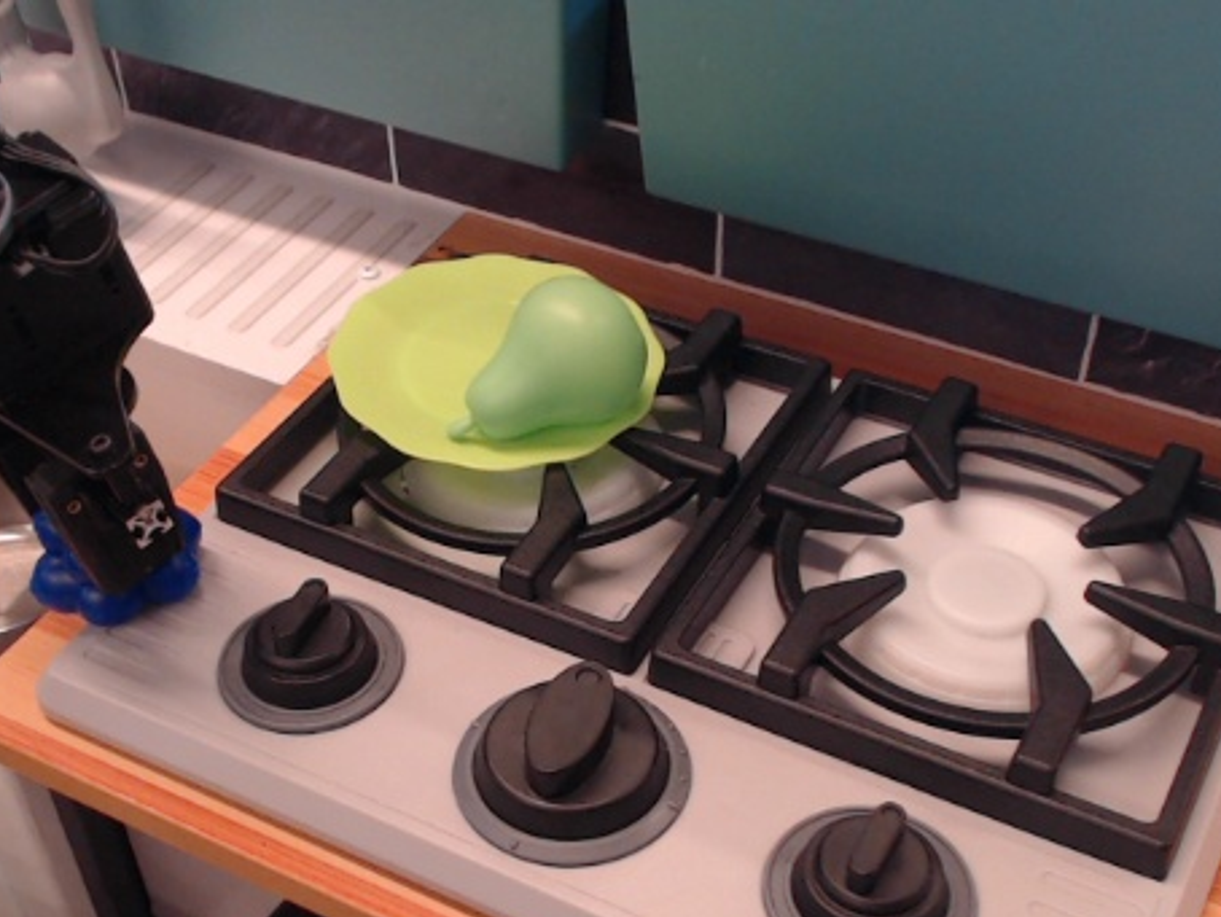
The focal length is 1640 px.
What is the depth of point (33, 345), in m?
0.39
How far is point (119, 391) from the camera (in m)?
0.39
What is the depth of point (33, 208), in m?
0.37
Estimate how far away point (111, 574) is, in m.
0.42
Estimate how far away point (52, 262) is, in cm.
37.7
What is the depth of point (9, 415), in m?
0.39
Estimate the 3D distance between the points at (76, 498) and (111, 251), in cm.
6.0
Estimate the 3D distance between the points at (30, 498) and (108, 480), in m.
0.09
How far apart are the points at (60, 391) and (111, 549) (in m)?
0.05
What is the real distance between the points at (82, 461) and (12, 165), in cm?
6.9
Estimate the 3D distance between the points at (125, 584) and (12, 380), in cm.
6.6
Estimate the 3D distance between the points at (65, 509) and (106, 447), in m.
0.02
